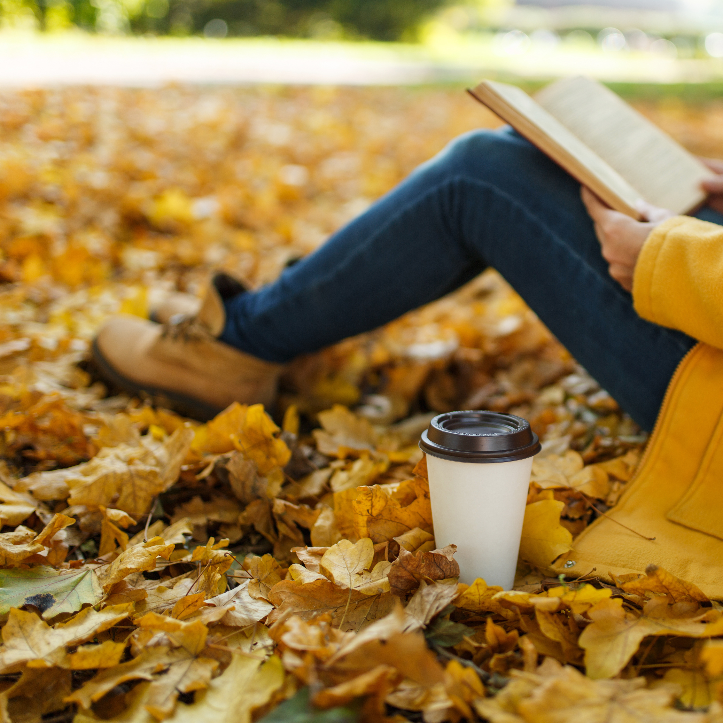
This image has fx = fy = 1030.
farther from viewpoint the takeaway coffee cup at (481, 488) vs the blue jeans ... the blue jeans
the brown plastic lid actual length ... 9.0 centimeters
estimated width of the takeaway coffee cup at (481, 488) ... 7.5 centimeters
